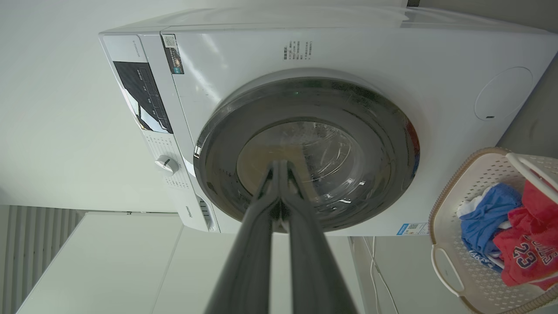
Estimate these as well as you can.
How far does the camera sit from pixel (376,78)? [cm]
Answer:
38.5 centimeters.
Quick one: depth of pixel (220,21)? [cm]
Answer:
41.3 centimeters.
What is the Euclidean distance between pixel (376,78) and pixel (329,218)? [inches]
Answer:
15.3 inches.
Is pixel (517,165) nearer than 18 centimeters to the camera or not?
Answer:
No.
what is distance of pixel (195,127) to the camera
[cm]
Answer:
46.6 centimeters.
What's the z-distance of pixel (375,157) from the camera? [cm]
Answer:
44.7 centimeters.
